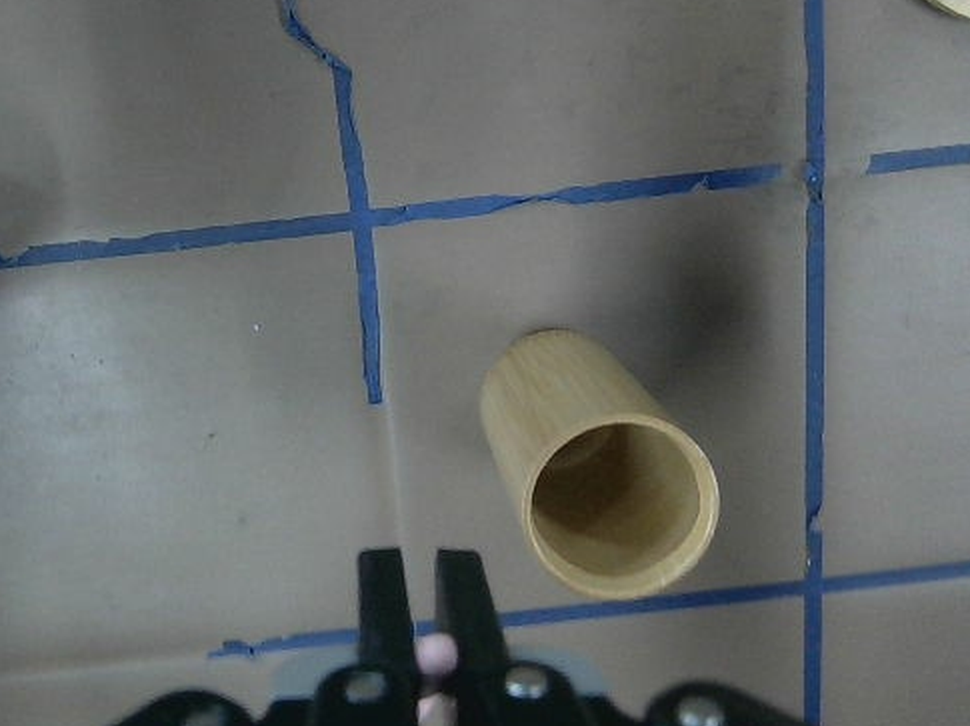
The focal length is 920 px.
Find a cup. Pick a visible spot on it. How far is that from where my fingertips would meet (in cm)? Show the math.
Where the fingertips would meet: at (420, 615), depth: about 16.0 cm
Cup: at (615, 493), depth: about 45.7 cm
Forward = object depth - fingertip depth = 45.7 - 16.0 = 29.7 cm
Right of the fingertips: about 11.6 cm
Down from the fingertips: about 5.1 cm
Distance = sqrt(forward^2 + right^2 + down^2) = sqrt(29.7^2 + 11.6^2 + 5.1^2) = 32.3 cm
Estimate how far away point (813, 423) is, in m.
0.506
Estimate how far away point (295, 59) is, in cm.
46.2
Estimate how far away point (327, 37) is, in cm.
46.0
